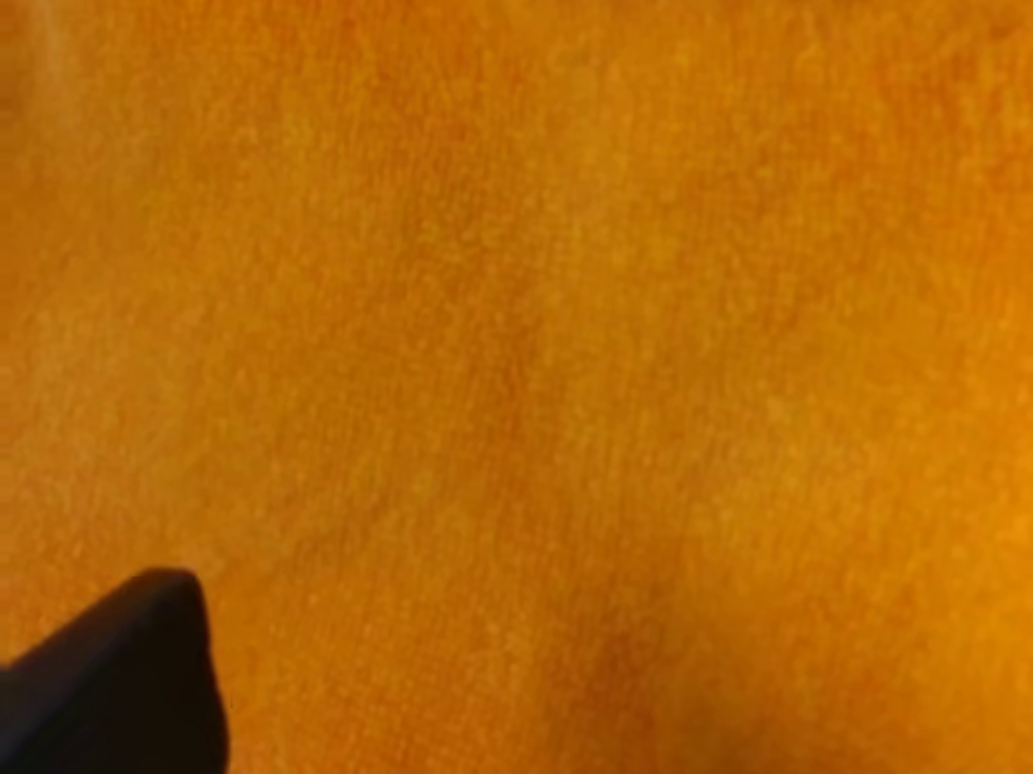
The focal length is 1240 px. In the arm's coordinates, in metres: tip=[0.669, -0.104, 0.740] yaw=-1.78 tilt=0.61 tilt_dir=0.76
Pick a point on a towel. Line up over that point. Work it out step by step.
Towel: at (669, 270)
Spot straight below the gripper: (760, 570)
Gap right in the image ≈ -0.012 m
Gap up in the image ≈ 0.031 m
Image right, in the arm's axes = (cos(yaw), sin(yaw)) = (cos(-1.78), sin(-1.78)) = (-0.208, -0.978)
Image up, in the arm's axes = (-sin(yaw), cos(yaw)) = (0.978, -0.208)
Move = gap right × image right + gap up × image up = -0.012 × (-0.208, -0.978) + 0.031 × (0.978, -0.208) = (0.033, 0.005) m
New position = tip + move = (0.669, -0.104) + (0.033, 0.005) = (0.702, -0.099) m
Distance to move = √(0.033² + 0.005²) = 0.033 m
Already lined up (within 0.02 m)? 0.033 ≥ 0.02, so no
